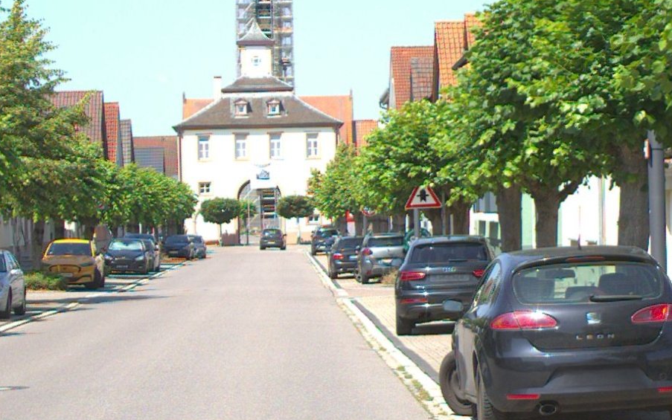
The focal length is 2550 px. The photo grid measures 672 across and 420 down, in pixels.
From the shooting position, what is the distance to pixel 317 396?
25.1 meters

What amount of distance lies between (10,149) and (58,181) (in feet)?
19.8

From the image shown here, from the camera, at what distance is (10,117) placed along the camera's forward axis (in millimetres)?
56423

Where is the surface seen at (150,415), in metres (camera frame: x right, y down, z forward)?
(-1.60, 1.77, 22.04)

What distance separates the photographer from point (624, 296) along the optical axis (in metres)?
19.7

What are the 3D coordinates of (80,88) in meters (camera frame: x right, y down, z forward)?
(-6.47, -3.05, 64.34)

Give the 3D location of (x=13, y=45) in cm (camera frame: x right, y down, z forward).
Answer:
(-795, -403, 6297)

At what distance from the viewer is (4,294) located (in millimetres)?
51316

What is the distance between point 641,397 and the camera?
62.8 ft

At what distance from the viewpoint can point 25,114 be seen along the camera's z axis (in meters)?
57.0

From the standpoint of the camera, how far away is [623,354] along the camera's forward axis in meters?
19.1

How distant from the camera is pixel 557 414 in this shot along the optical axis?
19.7 meters

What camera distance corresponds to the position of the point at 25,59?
62371mm
